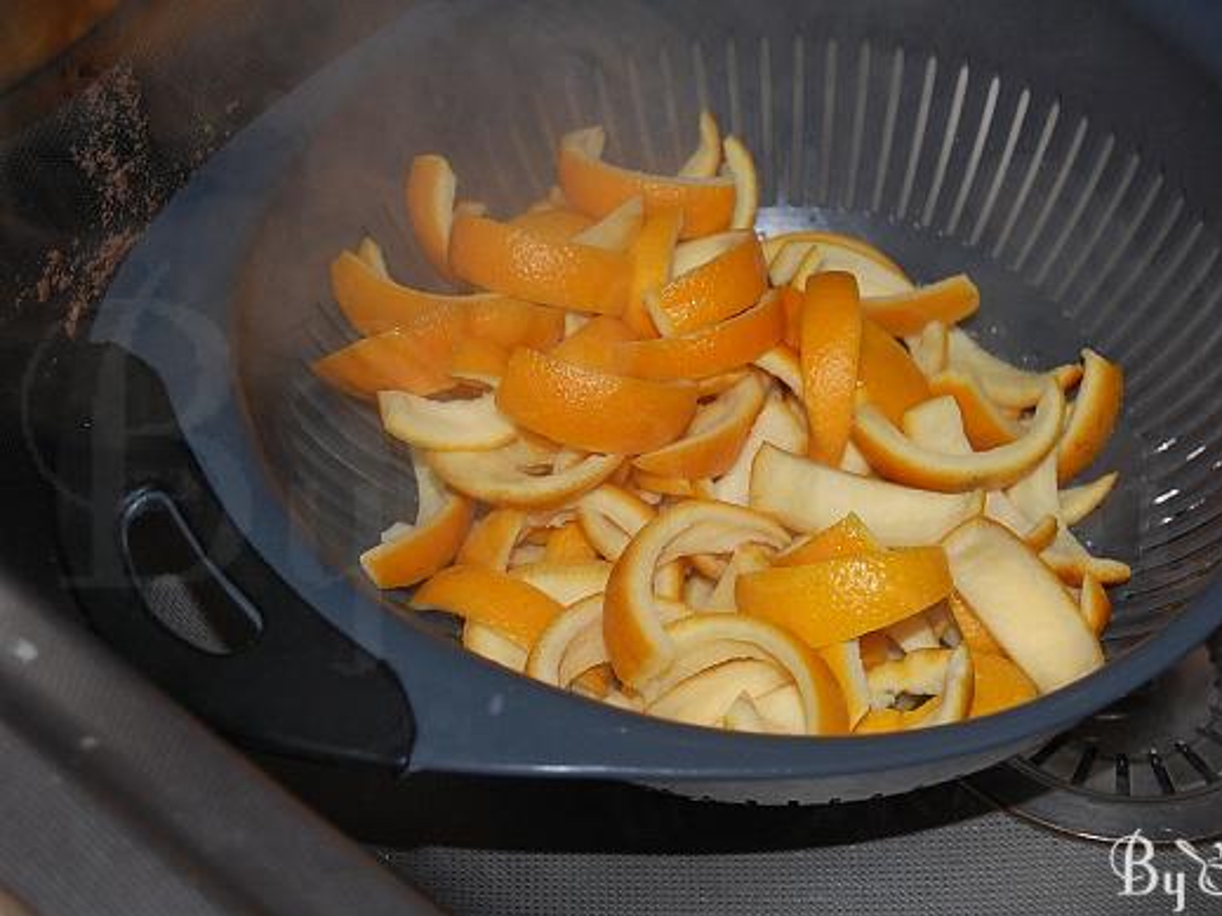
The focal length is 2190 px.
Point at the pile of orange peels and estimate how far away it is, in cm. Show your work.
Location: (724, 460)
Endpoints: (335, 290), (1105, 608)
Size in the image = sqrt((1105 - 335)^2 + (608 - 290)^2) = 833 px
Physical size ≈ 22.1 cm
Depth = focal length * physical size / size in the image = 2190 * 22.1 / 833 = 58.1 cm
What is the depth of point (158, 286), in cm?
53.9
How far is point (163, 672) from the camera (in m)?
0.476
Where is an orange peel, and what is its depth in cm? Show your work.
Location: (858, 495)
Endpoints: (752, 481), (980, 512)
Size in the image = sqrt((980 - 752)^2 + (512 - 481)^2) = 230 px
Physical size ≈ 6.0 cm
Depth = focal length * physical size / size in the image = 2190 * 6.0 / 230 = 57.1 cm
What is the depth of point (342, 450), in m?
0.599
